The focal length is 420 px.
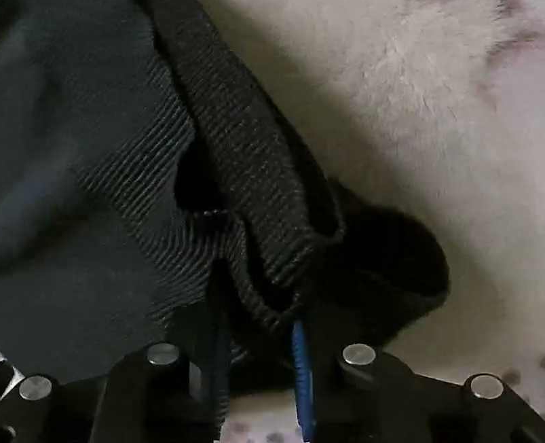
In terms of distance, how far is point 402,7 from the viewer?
0.445ft

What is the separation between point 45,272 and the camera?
0.213m

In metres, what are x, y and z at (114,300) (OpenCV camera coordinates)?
(-0.077, 0.041, 0.194)

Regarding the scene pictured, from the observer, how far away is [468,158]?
0.144m

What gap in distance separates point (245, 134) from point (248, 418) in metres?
0.182

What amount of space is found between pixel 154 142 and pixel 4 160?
0.134 meters

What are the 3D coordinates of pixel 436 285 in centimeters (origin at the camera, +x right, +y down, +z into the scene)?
(6.2, 2.5, 14.9)

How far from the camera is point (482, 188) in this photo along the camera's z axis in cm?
14.5

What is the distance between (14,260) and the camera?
221mm

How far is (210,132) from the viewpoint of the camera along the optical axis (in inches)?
5.12

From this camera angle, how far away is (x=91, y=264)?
0.197m

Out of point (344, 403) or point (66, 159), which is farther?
point (66, 159)

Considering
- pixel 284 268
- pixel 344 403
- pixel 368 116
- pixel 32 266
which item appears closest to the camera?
pixel 344 403

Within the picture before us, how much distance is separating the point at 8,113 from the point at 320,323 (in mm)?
207

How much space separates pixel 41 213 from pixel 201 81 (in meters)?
0.127

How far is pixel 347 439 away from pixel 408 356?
4.77 inches

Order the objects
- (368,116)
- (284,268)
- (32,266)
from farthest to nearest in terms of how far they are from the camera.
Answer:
(32,266), (368,116), (284,268)

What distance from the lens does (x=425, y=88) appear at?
0.143 metres

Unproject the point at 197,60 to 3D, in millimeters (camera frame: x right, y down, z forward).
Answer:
(-27, -56, 137)

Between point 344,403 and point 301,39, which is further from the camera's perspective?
point 301,39

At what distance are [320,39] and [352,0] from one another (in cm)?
2.0

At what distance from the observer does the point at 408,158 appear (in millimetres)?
154

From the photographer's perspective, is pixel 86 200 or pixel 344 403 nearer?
pixel 344 403
